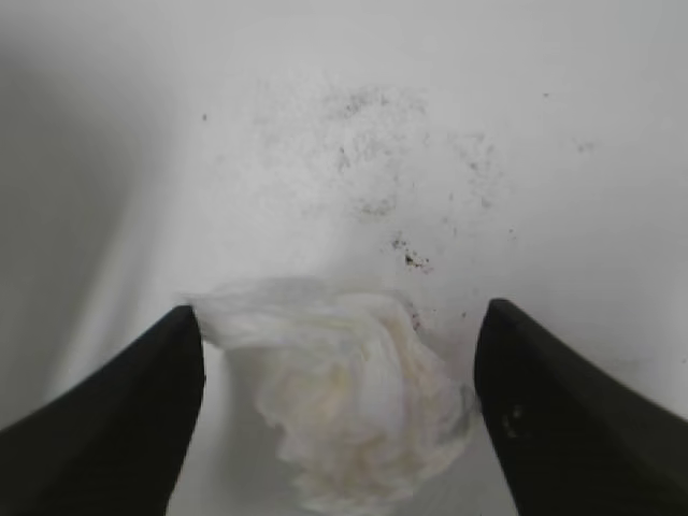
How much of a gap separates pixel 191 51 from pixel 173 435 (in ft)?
0.319

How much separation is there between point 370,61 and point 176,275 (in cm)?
7.7

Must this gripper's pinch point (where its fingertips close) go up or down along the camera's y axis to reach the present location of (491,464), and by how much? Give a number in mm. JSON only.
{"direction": "down", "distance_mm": 32}

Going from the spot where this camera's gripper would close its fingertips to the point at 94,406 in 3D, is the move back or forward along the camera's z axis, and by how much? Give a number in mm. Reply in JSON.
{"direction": "back", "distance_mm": 42}

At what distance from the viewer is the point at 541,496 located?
0.295 feet

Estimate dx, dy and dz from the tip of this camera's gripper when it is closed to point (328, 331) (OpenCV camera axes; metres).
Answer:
(-0.003, -0.003, 0.008)

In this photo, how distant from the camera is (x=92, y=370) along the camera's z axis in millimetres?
148

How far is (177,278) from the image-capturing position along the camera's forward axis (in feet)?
0.475

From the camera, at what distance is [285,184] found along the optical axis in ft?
0.464

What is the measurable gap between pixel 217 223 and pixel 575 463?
101 mm

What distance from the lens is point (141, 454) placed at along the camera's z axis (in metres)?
0.088

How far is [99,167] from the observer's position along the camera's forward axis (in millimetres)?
145

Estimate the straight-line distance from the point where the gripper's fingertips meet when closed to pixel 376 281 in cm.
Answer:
2.6

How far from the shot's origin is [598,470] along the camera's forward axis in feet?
0.232

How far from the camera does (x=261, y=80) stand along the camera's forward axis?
0.141 meters

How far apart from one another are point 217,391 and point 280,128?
0.234ft

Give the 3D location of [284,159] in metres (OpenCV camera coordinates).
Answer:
(-0.017, -0.021, 0.141)

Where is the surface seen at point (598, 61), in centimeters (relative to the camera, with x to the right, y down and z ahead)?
(6.4, -4.5, 13.4)

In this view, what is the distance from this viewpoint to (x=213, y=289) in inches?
5.65

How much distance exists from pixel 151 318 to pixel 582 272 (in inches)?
4.55

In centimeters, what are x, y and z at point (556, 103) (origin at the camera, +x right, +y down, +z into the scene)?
(5.3, -3.4, 13.5)
